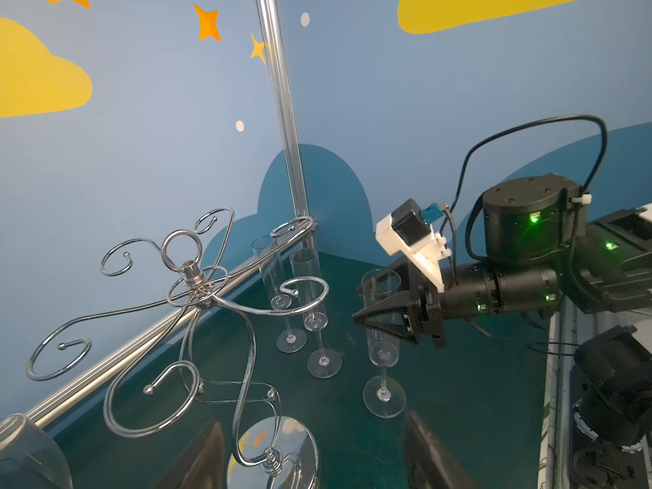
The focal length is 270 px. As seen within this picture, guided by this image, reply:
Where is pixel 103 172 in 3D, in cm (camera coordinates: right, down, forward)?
(-40.9, -12.2, 49.4)

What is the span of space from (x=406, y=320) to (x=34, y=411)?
0.619m

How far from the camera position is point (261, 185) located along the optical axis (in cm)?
81.8

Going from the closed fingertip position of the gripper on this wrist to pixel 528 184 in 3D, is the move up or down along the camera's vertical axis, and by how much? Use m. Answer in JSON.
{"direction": "up", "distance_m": 0.109}

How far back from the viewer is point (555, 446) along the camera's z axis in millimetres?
384

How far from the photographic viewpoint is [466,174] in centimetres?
66.3

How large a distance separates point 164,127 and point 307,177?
0.435 metres

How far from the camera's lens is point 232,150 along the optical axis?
72.0cm

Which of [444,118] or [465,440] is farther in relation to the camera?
[444,118]

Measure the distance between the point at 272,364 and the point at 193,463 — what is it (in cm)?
52.6

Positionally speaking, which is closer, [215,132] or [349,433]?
[349,433]

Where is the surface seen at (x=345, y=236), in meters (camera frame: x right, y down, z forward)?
(0.061, -0.016, 0.926)

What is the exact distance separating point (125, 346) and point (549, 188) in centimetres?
71.2

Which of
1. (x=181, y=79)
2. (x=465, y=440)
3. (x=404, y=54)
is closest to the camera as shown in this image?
(x=465, y=440)

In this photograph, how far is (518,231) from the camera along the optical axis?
251mm

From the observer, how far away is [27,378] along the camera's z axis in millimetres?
426

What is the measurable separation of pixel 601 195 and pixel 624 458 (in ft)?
1.360

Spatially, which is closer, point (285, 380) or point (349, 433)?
point (349, 433)

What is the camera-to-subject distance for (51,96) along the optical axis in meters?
0.429

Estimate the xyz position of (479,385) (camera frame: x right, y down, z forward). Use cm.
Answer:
(26.3, 22.9, 47.1)

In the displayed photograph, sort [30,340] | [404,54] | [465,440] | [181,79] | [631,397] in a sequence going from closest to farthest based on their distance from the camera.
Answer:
[631,397], [465,440], [30,340], [181,79], [404,54]

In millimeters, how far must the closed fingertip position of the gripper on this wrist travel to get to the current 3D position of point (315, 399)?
438

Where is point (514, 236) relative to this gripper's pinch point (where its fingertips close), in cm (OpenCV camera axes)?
(17.1, -6.4, 16.6)

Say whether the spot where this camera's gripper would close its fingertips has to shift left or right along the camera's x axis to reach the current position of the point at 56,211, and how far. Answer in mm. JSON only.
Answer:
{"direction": "left", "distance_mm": 450}

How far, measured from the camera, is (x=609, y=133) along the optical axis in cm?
52.0

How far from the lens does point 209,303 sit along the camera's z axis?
0.242 metres

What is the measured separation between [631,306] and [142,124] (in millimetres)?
733
